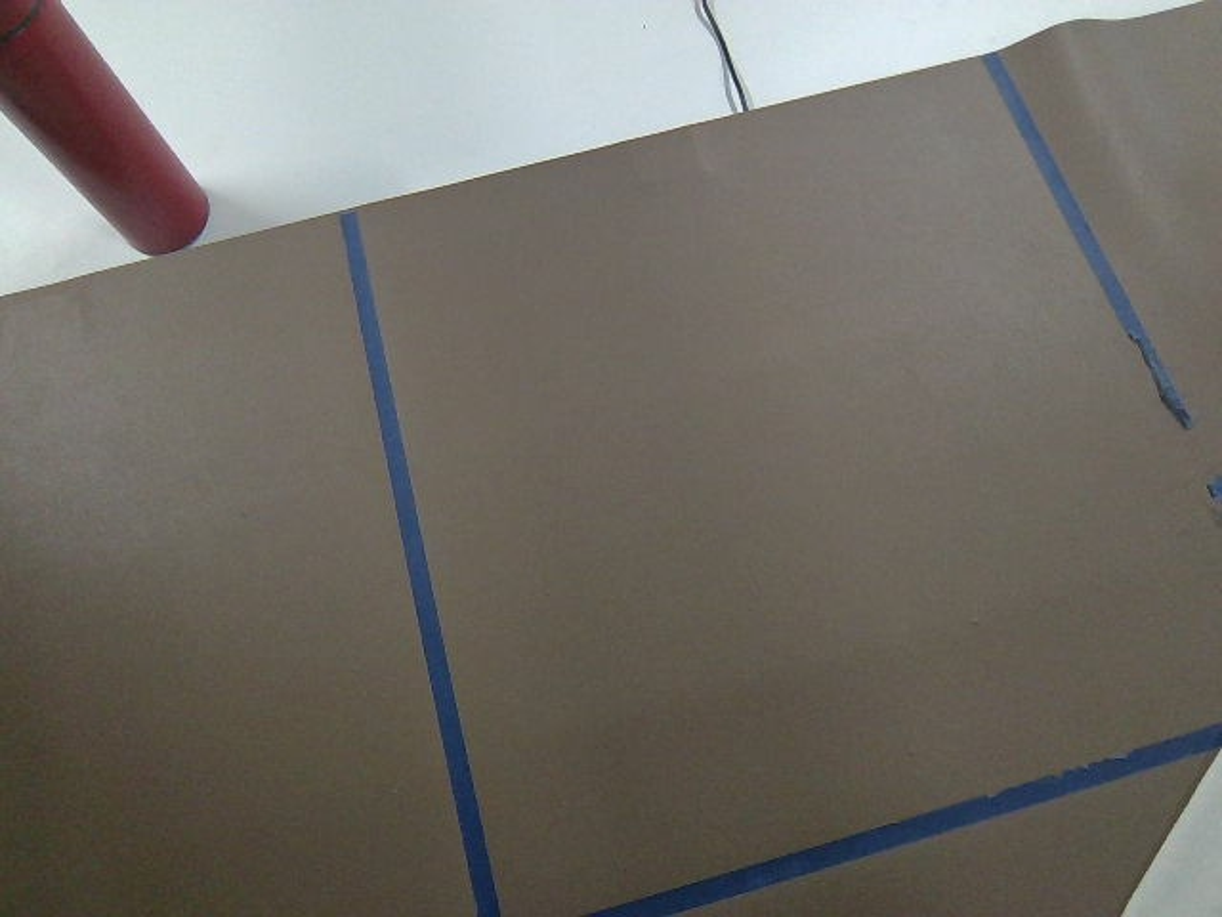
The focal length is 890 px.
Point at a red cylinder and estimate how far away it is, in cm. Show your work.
Pixel: (62, 94)
Endpoints: (48, 157), (129, 96)
Apparent size = sqrt((129 - 48)^2 + (157 - 96)^2) = 101 px
Physical size: about 5.9 cm
Depth = focal length * physical size / apparent size = 890 * 5.9 / 101 = 52.0 cm
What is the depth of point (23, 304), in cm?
50.5
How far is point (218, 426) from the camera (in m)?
0.477
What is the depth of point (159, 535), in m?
0.458
